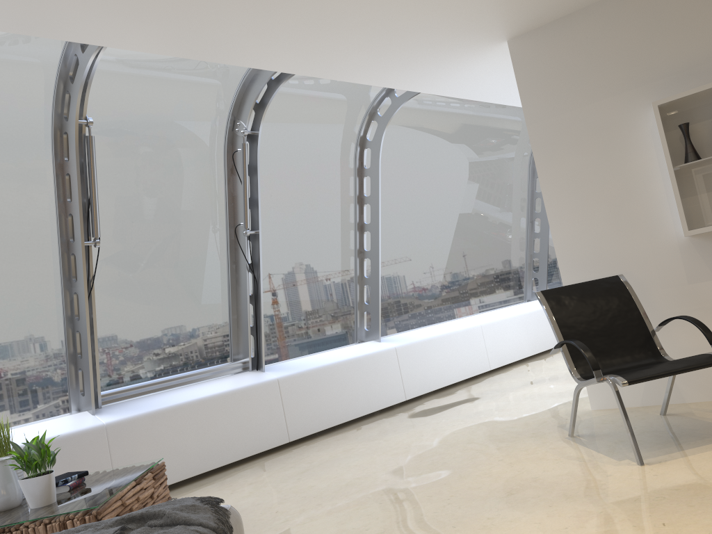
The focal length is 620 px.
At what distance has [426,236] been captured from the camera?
7.57m

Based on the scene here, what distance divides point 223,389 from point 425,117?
12.5 feet

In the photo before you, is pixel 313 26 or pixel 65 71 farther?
pixel 65 71

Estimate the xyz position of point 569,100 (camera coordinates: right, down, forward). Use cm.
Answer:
(159, -124, 458)

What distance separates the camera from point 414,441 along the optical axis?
4.77 meters

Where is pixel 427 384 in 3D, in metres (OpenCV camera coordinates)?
(0.78, 1.30, 6.79)

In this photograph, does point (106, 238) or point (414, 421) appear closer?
point (106, 238)

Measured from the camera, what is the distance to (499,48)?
4937 millimetres

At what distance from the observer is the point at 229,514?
2339 millimetres

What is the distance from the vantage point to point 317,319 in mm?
6491

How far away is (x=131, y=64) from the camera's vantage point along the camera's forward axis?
180 inches

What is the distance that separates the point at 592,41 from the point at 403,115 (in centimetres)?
263

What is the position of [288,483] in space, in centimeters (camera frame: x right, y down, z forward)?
(-47, 149, 424)

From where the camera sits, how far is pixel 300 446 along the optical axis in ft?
17.9

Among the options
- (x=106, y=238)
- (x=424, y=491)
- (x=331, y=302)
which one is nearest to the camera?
(x=424, y=491)

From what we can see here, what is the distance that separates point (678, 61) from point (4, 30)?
415 centimetres

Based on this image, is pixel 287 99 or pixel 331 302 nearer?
pixel 287 99

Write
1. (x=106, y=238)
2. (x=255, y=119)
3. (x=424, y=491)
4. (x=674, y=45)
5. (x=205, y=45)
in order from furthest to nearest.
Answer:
(x=255, y=119), (x=106, y=238), (x=674, y=45), (x=205, y=45), (x=424, y=491)

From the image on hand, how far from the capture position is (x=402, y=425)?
216 inches

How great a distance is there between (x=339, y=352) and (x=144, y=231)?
2.31m

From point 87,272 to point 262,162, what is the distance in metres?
1.94

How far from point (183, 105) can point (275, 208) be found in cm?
134

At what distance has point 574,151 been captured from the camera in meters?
4.57
